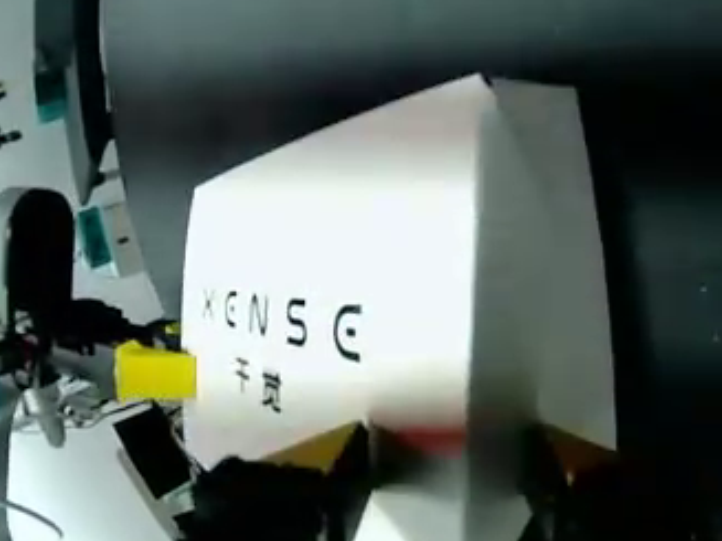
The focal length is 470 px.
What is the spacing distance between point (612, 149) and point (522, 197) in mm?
37

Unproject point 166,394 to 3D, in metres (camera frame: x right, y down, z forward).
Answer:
(-0.095, 0.059, 0.205)

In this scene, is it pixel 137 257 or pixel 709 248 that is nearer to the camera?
pixel 709 248

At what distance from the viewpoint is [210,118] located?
1.022ft

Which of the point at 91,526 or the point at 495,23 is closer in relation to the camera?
the point at 495,23

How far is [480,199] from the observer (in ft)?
0.298

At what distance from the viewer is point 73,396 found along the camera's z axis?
4.874ft

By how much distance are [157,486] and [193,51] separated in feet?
6.030

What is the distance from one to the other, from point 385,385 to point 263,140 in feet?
0.618

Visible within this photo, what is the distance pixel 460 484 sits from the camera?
95 mm

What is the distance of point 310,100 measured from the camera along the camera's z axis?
8.23 inches

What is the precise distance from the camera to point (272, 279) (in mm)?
157

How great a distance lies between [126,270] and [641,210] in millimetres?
2898

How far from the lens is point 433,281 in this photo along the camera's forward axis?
0.323 ft

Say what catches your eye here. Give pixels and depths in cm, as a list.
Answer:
- box (389, 281): 11.0 cm

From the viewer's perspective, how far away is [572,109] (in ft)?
0.359

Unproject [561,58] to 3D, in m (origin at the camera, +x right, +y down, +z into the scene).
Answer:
(0.054, -0.059, 0.110)

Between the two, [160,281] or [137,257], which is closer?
[160,281]
